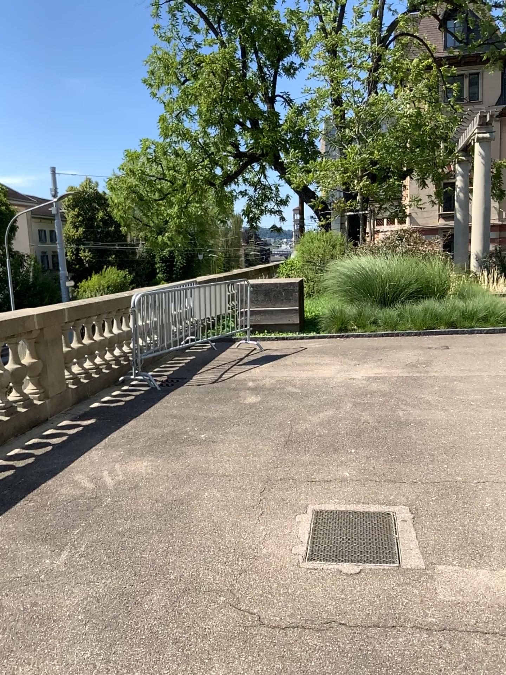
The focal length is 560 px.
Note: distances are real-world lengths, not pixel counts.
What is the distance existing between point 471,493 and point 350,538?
872 mm

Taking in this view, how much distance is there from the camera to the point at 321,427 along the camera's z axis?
477 centimetres

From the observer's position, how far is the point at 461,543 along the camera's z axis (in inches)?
108

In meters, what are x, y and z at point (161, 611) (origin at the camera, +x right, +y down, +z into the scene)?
(-0.39, 1.21, 2.41)

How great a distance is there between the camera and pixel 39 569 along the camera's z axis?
2828mm

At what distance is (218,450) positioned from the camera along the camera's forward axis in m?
4.37

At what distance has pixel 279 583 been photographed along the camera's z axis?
100 inches

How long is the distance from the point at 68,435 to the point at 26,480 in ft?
3.24

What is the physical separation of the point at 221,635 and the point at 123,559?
0.84 m

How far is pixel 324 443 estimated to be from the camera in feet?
14.3

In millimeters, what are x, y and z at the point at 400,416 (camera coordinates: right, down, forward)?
(1288, 749, 4859)

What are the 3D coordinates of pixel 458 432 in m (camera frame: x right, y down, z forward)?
(1.59, 0.79, 4.32)

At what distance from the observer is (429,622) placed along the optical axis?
2213mm

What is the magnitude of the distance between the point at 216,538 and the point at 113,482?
116 centimetres

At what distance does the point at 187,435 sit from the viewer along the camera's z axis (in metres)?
4.83

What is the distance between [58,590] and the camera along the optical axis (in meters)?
2.62

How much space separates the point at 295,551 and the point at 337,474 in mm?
980
